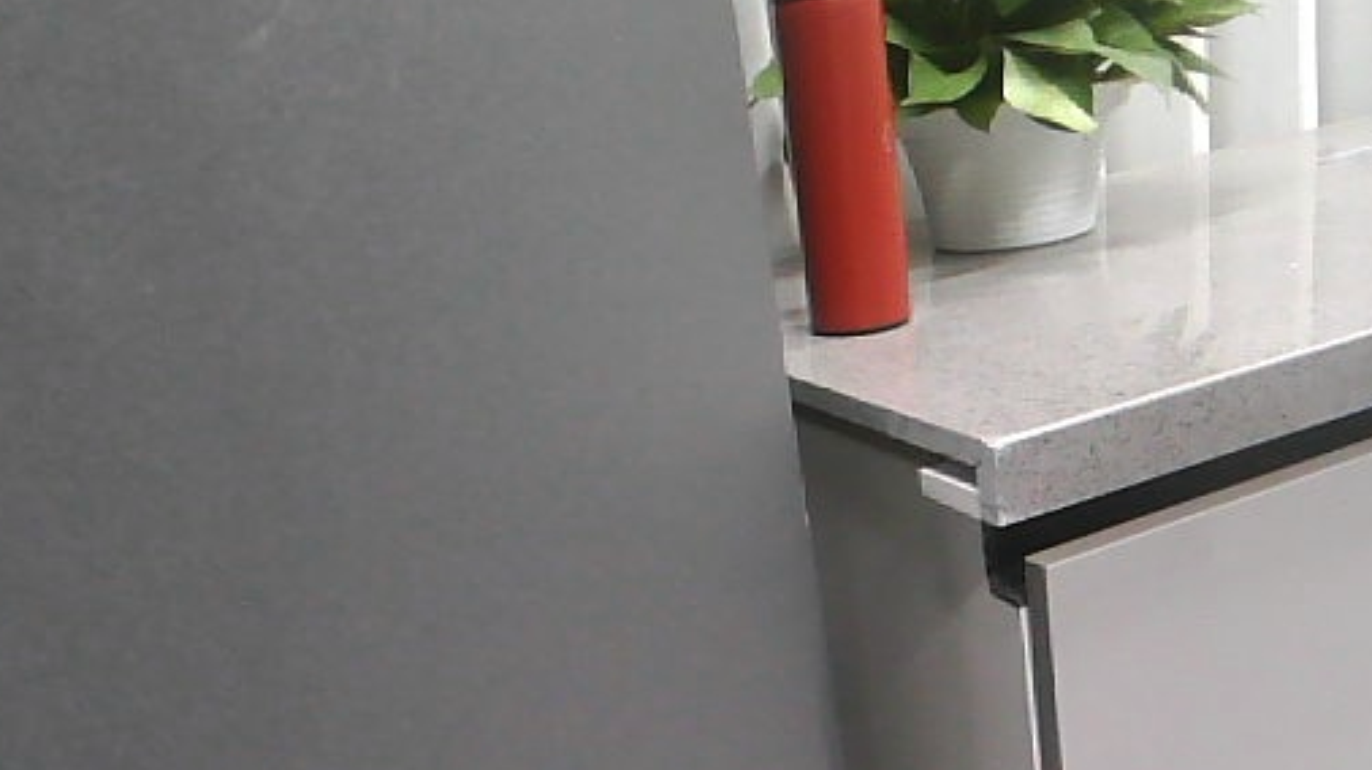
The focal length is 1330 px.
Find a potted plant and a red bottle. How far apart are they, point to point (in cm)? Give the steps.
Potted plant: at (1012, 71), depth ~ 107.1 cm
Red bottle: at (841, 136), depth ~ 88.3 cm
Gap across the image ~ 18.7 cm
Depth gap = 107.1 - 88.3 = 18.8 cm
Straight-line distance = sqrt(gap across the image**2 + depth gap**2) = sqrt(18.7**2 + 18.8**2) = 26.5 cm
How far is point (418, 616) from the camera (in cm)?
53.4
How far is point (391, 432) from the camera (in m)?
0.509
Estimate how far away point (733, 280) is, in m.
0.594
